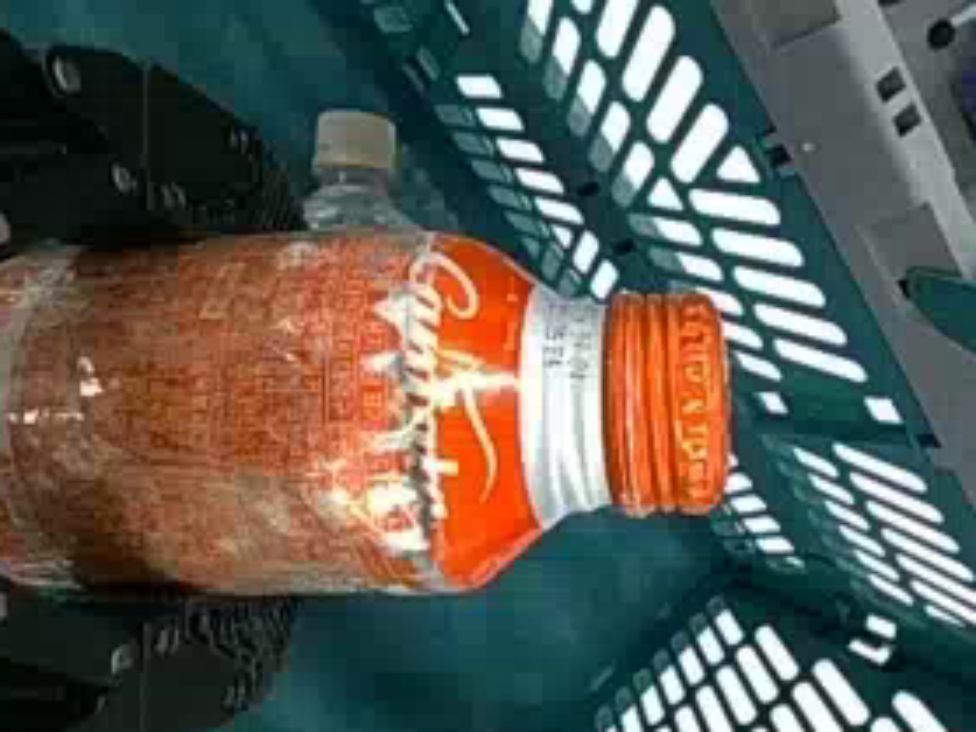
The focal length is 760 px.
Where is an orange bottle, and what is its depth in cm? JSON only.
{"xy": [309, 411], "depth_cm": 12.2}
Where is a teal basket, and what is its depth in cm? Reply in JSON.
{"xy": [886, 656], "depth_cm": 33.0}
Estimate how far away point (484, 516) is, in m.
0.129
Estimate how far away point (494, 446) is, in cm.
12.7
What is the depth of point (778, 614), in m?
0.373
